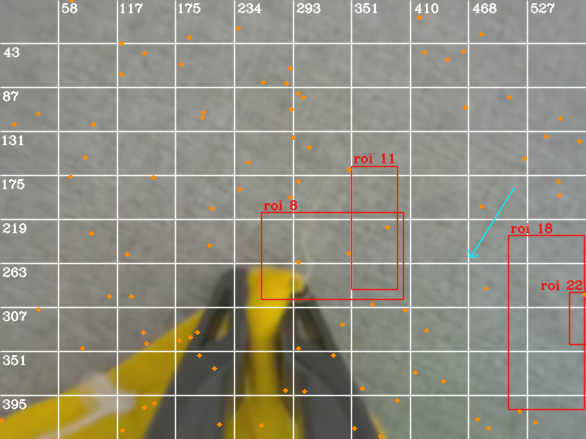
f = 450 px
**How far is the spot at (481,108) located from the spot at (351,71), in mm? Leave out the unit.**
33

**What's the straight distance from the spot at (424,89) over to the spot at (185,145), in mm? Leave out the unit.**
59

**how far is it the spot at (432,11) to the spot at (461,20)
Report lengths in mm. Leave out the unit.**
8

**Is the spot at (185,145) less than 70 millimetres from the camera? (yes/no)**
no

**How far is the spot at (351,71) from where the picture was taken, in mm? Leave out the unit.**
114

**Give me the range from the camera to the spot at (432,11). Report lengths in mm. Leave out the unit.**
119

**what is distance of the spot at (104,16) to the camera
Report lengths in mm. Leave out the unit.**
107

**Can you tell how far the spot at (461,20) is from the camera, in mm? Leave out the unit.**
120

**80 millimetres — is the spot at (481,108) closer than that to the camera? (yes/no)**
no

